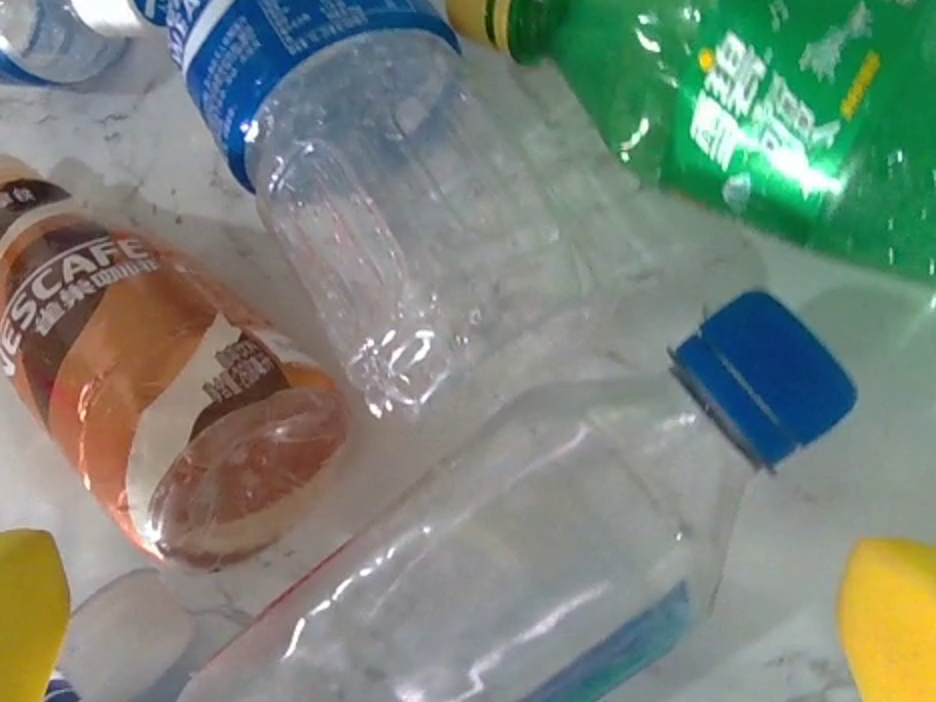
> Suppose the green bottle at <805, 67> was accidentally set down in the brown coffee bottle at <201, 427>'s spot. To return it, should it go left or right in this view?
right
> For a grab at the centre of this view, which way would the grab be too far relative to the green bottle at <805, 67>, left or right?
left
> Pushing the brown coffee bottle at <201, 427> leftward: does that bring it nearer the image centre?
no
